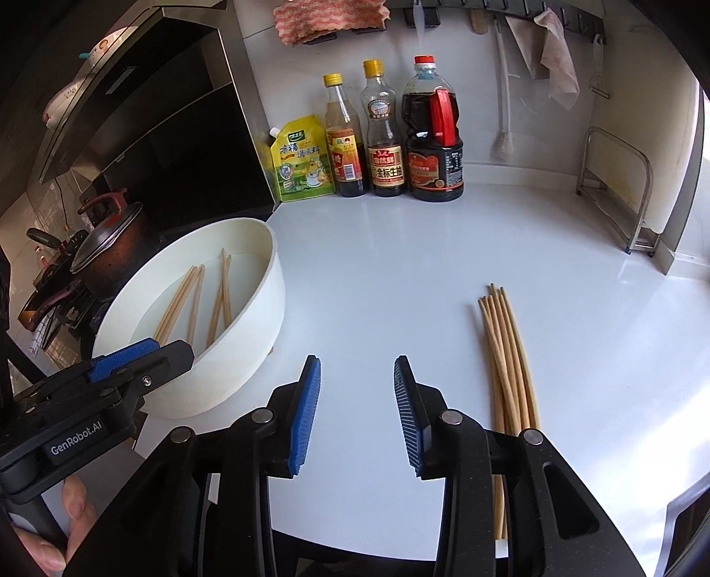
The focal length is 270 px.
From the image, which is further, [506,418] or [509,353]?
[509,353]

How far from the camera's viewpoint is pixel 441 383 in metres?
0.22

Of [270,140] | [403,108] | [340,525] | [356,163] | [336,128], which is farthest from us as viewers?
[270,140]

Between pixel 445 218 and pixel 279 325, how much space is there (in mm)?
299

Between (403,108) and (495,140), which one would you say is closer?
(403,108)

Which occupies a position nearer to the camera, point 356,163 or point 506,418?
point 506,418

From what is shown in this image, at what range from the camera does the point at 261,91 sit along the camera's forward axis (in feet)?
1.37

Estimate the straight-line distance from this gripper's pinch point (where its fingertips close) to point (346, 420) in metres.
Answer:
0.11

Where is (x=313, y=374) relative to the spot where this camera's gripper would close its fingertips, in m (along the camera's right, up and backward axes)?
(-0.019, 0.008, 0.022)

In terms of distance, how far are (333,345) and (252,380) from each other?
9.3 centimetres

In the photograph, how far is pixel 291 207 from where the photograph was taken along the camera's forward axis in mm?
534

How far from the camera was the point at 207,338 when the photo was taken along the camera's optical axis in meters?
0.28

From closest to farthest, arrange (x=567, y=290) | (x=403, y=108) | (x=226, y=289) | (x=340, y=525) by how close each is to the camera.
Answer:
(x=340, y=525)
(x=567, y=290)
(x=226, y=289)
(x=403, y=108)

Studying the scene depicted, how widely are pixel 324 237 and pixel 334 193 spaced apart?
0.17 meters

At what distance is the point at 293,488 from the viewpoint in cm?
17.9

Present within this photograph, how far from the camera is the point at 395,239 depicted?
38.1 cm

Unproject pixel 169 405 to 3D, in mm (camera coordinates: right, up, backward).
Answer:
(-166, -90, -188)

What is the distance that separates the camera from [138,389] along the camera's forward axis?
9.4 cm

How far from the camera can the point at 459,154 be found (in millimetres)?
382

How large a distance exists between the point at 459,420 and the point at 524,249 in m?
0.34

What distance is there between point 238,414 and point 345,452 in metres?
0.11

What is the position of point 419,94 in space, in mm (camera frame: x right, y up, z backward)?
(97, 325, -324)

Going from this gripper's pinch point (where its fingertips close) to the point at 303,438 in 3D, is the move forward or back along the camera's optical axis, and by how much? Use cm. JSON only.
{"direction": "back", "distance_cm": 4.9}

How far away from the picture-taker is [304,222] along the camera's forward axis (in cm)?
47.0

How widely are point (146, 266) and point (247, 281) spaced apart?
194 millimetres

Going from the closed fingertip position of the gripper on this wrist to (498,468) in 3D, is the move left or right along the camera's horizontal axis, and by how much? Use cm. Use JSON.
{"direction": "right", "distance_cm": 4.2}

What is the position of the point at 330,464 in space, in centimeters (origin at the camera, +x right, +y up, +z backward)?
(-2.1, -12.9, -19.1)
